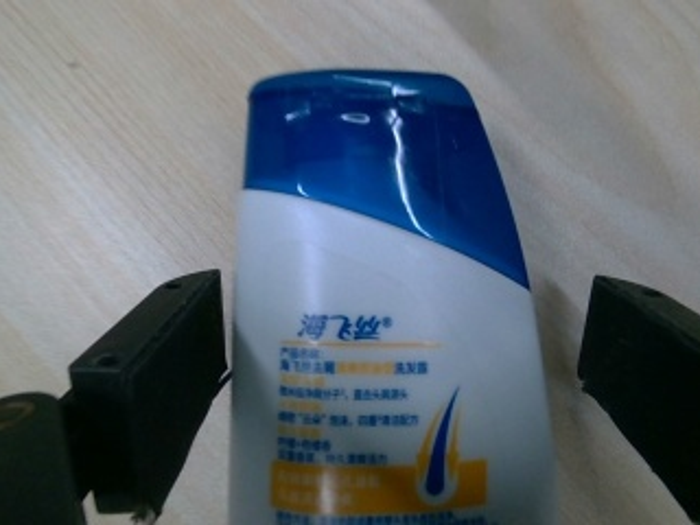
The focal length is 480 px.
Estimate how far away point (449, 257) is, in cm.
7.8
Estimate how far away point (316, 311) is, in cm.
7.6
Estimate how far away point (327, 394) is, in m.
0.074
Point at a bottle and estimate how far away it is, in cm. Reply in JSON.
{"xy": [390, 421], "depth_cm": 7.4}
